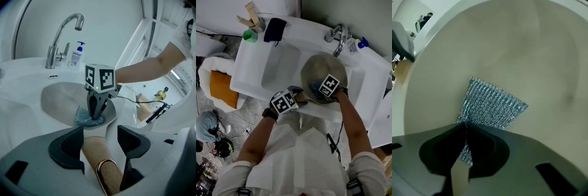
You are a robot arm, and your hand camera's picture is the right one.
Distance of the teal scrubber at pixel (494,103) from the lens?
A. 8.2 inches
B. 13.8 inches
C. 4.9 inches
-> C
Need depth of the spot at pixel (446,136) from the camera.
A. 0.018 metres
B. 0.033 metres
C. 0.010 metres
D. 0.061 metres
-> D
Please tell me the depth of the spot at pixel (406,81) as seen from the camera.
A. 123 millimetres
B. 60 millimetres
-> B
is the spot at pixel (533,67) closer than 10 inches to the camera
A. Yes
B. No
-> A
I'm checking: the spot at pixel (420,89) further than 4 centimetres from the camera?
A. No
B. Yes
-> B
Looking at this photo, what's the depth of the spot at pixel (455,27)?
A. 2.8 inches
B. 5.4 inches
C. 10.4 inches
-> A
